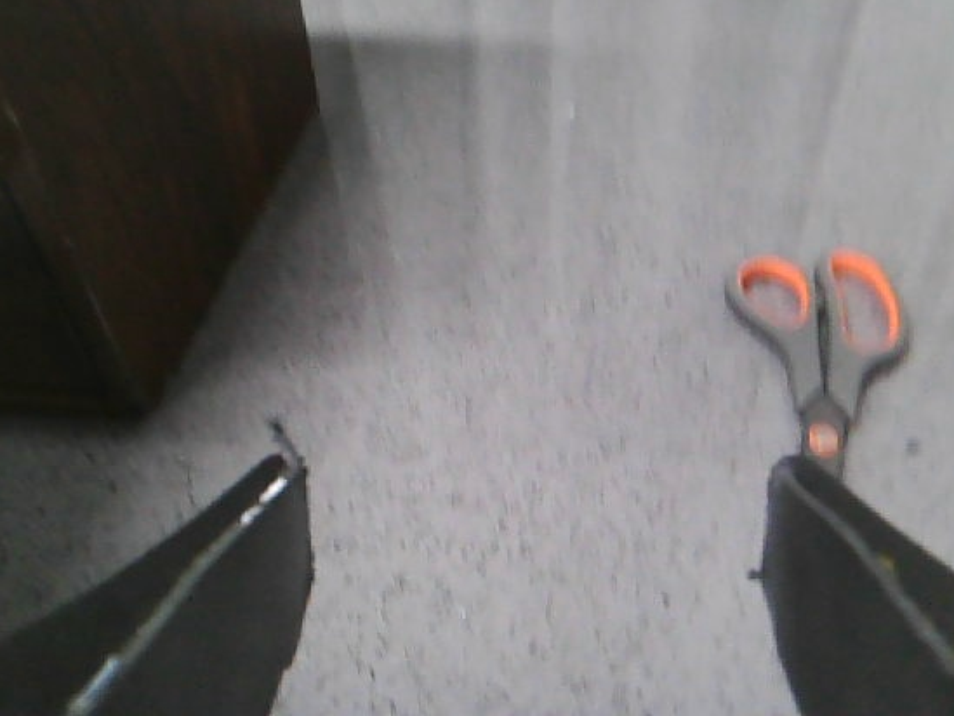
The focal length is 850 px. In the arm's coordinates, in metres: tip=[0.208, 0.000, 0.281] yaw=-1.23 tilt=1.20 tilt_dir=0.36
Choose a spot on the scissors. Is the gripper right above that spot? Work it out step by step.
Scissors: pixel (821, 338)
Going straight down, the gripper lands: below the image
Offset right in the image ≈ 0.112 m
Offset up in the image ≈ 0.190 m
Image right, in the arm's axes = (cos(yaw), sin(yaw)) = (cos(-1.23), sin(-1.23)) = (0.334, -0.942)
Image up, in the arm's axes = (-sin(yaw), cos(yaw)) = (0.942, 0.334)
Move = offset right * image right + offset up * image up = 0.112 * (0.334, -0.942) + 0.190 * (0.942, 0.334) = (0.216, -0.042) m
Goal = tip + move = (0.208, 0.000) + (0.216, -0.042) = (0.424, -0.042) m
Distance to move = sqrt(0.216^2 + (-0.042)^2) = 0.220 m
Lined up (within 0.02 m)? 0.220 >= 0.02, so no
